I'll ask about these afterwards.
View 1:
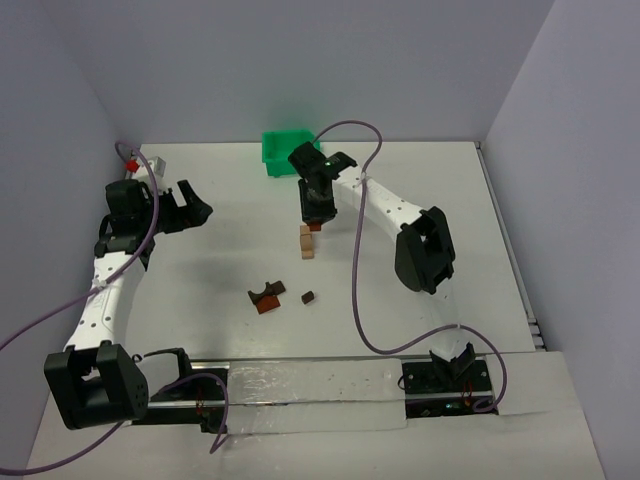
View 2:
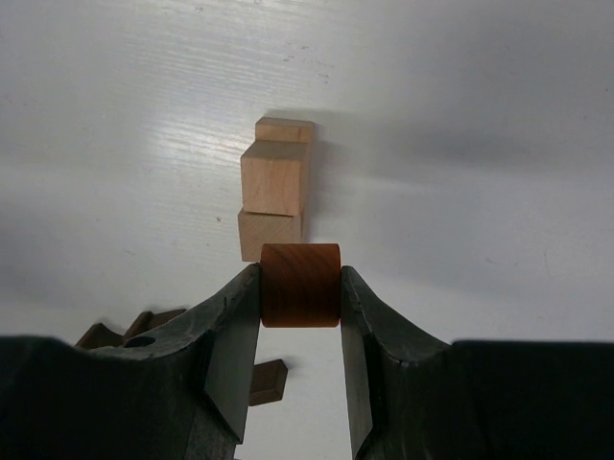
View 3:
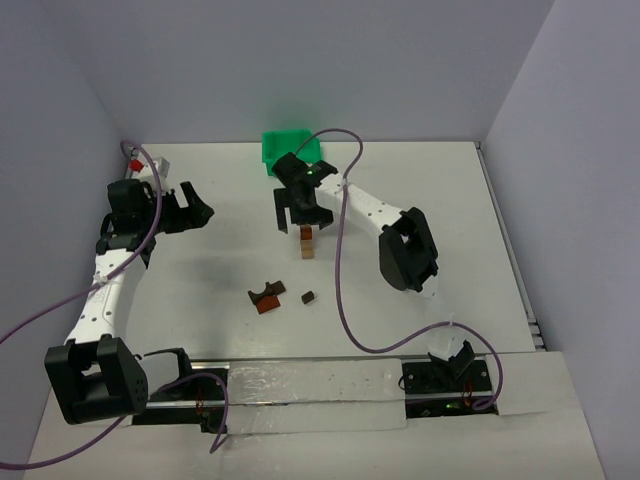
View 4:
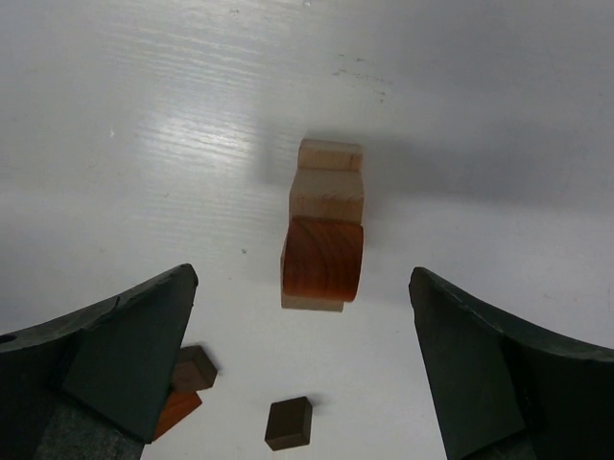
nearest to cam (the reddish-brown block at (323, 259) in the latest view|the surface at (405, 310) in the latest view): the reddish-brown block at (323, 259) in the latest view
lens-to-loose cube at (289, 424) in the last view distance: 266mm
